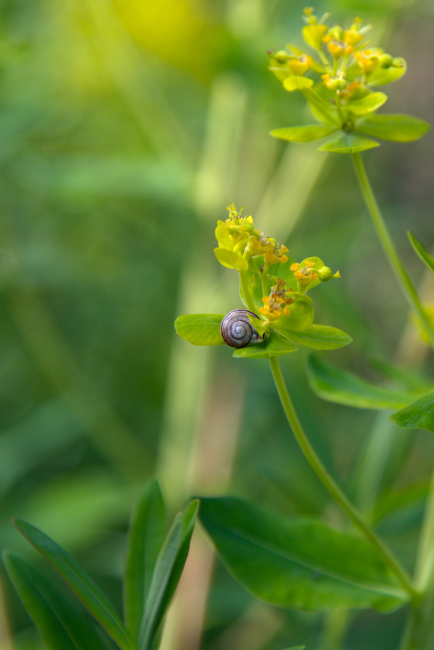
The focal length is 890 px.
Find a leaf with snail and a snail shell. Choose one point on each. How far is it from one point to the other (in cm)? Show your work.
Leaf with snail: at (266, 348), depth ≈ 21.3 cm
Snail shell: at (239, 329), depth ≈ 21.1 cm
Difference across the image ≈ 0.8 cm
Depth difference = 21.3 - 21.1 = 0.2 cm
Distance = √(difference across the image² + depth difference²) = √(0.8² + 0.2²) = 0.8 cm
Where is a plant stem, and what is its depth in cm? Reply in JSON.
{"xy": [334, 485], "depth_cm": 22.1}
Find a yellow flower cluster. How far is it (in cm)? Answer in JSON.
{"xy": [338, 58], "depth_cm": 23.6}
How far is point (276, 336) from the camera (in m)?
0.218
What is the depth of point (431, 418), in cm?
20.9
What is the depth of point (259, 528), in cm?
24.7
